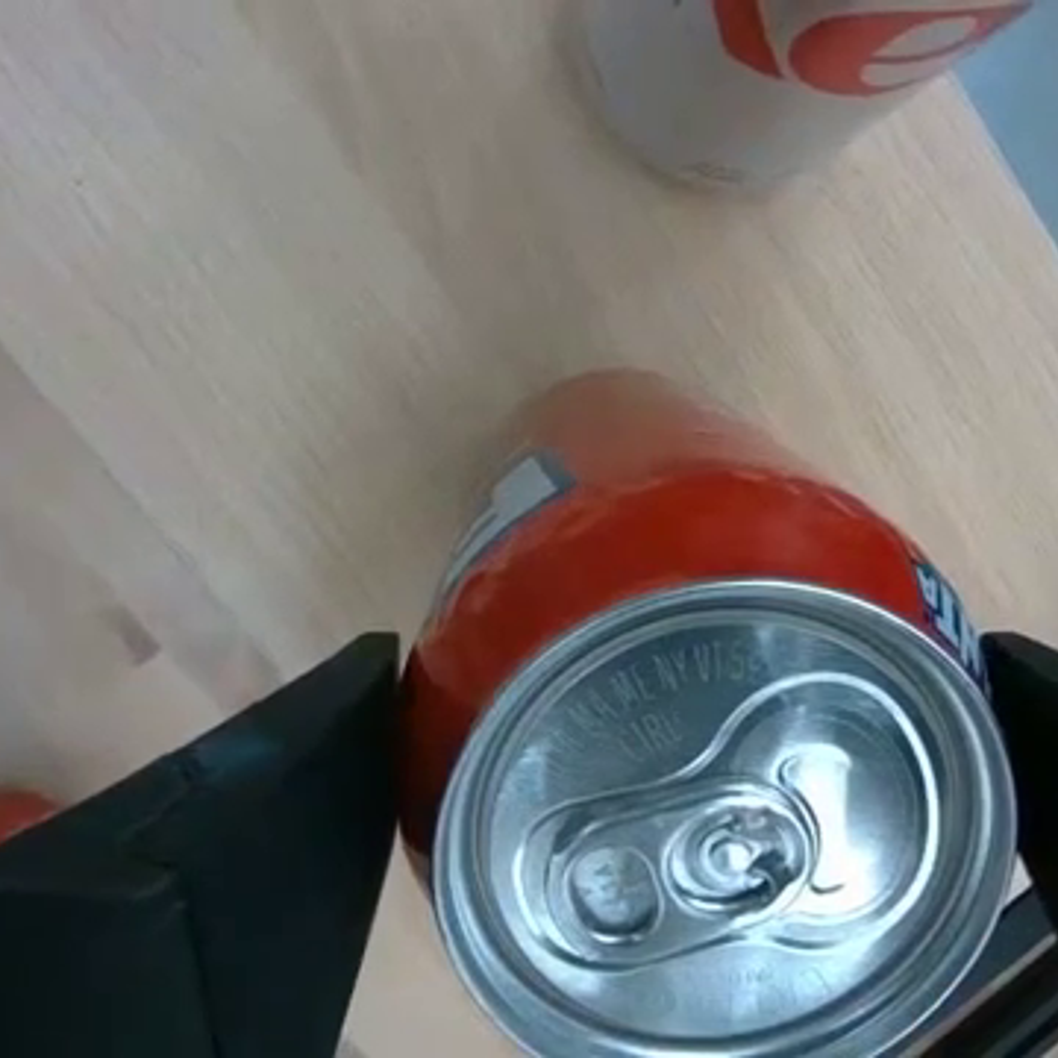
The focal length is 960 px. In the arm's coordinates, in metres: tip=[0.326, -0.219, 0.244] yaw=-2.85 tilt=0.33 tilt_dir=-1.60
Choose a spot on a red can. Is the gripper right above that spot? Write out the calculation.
Red can: at (650, 498)
Where the gripper would land: (727, 688)
Gap right in the picture: about -0.011 m
Gap up in the picture: about 0.022 m
Picture right, in the arm's axes = (cos(yaw), sin(yaw)) = (cos(-2.85), sin(-2.85)) = (-0.958, -0.287)
Picture up, in the arm's axes = (-sin(yaw), cos(yaw)) = (0.287, -0.958)
Move = gap right * picture right + gap up * picture up = -0.011 * (-0.958, -0.287) + 0.022 * (0.287, -0.958) = (0.017, -0.018) m
New position = tip + move = (0.326, -0.219) + (0.017, -0.018) = (0.343, -0.237) m
Length of the move = sqrt(0.017^2 + (-0.018)^2) = 0.025 m
Lined up (within 0.02 m)? 0.025 >= 0.02, so no
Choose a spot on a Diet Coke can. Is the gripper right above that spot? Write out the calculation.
Diet Coke can: at (742, 83)
Where the gripper would land: (727, 688)
Gap right in the picture: about 0.009 m
Gap up in the picture: about 0.083 m
Picture right, in the arm's axes = (cos(yaw), sin(yaw)) = (cos(-2.85), sin(-2.85)) = (-0.958, -0.287)
Picture up, in the arm's axes = (-sin(yaw), cos(yaw)) = (0.287, -0.958)
Move = gap right * picture right + gap up * picture up = 0.009 * (-0.958, -0.287) + 0.083 * (0.287, -0.958) = (0.015, -0.082) m
New position = tip + move = (0.326, -0.219) + (0.015, -0.082) = (0.341, -0.301) m
Length of the move = sqrt(0.015^2 + (-0.082)^2) = 0.083 m
Lined up (within 0.02 m)? 0.083 >= 0.02, so no
